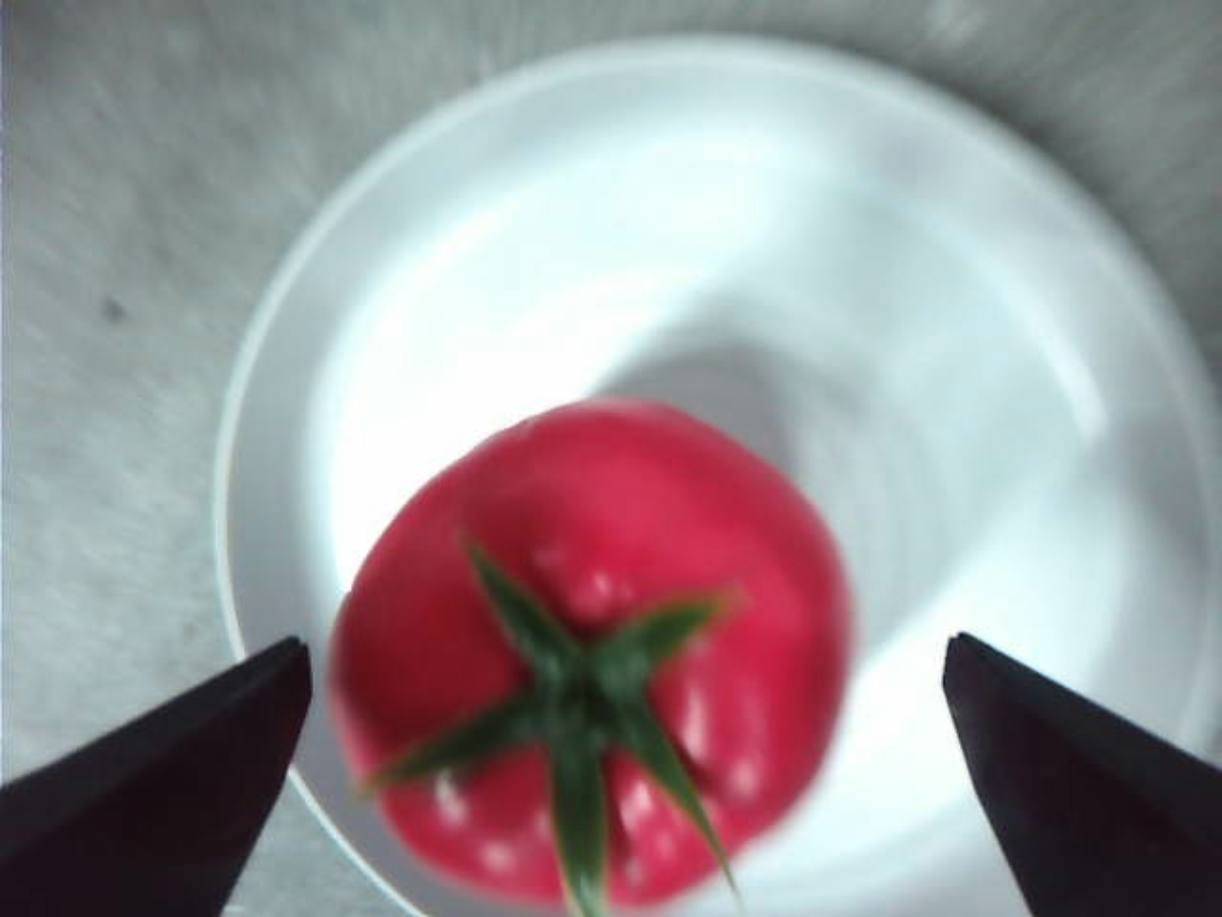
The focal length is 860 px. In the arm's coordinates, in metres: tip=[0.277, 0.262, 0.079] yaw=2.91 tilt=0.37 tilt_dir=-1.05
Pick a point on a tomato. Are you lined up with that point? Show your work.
Tomato: pixel (596, 652)
Spot straight below the gripper: (633, 663)
Error right in the image ≈ -0.002 m
Error up in the image ≈ 0.006 m
Image right, in the arm's axes = (cos(yaw), sin(yaw)) = (cos(2.91), sin(2.91)) = (-0.973, 0.230)
Image up, in the arm's axes = (-sin(yaw), cos(yaw)) = (-0.230, -0.973)
Move = error right × image right + error up × image up = -0.002 × (-0.973, 0.230) + 0.006 × (-0.230, -0.973) = (0.001, -0.006) m
Target = tip + move = (0.277, 0.262) + (0.001, -0.006) = (0.278, 0.256) m
Length of the move = √(0.001² + (-0.006)²) = 0.006 m
Lined up (within 0.02 m)? 0.006 < 0.02, so yes
